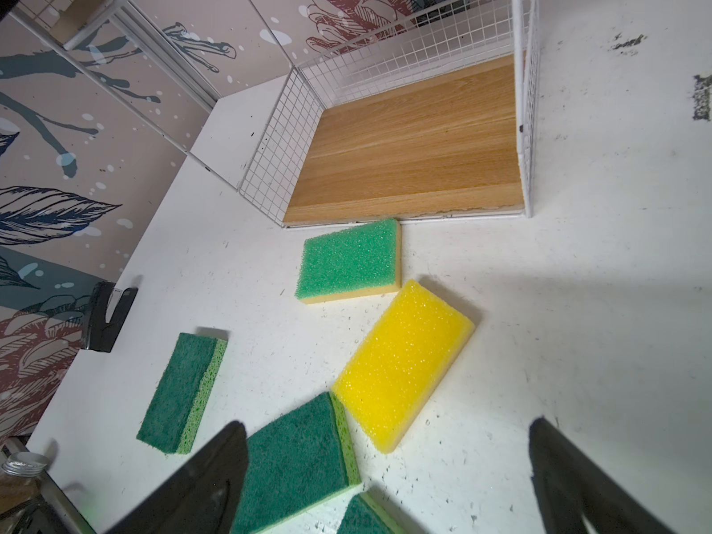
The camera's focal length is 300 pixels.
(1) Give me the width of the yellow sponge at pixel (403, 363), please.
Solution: About 7.1 centimeters.
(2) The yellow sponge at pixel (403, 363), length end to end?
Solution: About 11.3 centimeters.
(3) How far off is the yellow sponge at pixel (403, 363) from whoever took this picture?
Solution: About 24.2 centimeters.
